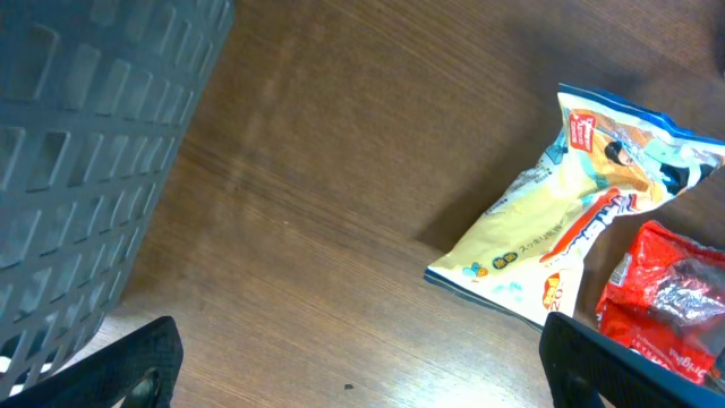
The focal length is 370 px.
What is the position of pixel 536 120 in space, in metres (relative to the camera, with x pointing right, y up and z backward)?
(0.150, 0.073, -0.318)

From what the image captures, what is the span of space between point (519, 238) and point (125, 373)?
10.82 inches

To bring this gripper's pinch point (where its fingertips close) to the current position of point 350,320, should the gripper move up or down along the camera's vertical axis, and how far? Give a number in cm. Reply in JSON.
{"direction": "down", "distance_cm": 7.0}

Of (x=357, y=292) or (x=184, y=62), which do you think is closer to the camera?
(x=184, y=62)

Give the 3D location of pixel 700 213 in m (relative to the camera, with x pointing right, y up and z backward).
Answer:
(0.305, -0.008, -0.329)

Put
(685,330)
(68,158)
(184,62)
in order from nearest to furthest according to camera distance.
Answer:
(68,158), (184,62), (685,330)

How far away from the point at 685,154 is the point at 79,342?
441 millimetres

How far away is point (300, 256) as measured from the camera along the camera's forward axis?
325mm

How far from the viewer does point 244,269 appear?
0.325m

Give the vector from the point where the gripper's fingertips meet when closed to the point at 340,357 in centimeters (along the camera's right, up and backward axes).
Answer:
(-2.0, -10.6, -24.0)

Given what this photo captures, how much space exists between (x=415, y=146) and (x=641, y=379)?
0.268 m

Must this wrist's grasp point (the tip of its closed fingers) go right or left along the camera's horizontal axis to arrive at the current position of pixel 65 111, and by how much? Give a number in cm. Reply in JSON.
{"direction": "left", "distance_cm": 11.9}

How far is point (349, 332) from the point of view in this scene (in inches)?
13.12

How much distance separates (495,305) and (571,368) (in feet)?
0.732

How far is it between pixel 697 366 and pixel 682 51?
26.1cm

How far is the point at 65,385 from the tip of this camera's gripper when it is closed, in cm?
6.0

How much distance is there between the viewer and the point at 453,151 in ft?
1.046

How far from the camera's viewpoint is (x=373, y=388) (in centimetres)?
34.0

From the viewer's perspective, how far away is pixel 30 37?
0.387 ft

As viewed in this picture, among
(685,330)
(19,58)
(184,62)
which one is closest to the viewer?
(19,58)

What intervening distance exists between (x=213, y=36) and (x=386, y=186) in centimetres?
17.5

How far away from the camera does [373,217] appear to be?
1.060 ft

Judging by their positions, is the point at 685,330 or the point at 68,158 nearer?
the point at 68,158

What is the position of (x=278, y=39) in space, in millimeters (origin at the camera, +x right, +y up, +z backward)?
(-71, 138, -306)

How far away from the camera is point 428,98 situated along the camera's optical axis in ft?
1.030

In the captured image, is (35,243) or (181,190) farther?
(181,190)

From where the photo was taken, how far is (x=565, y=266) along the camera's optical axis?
0.291 metres
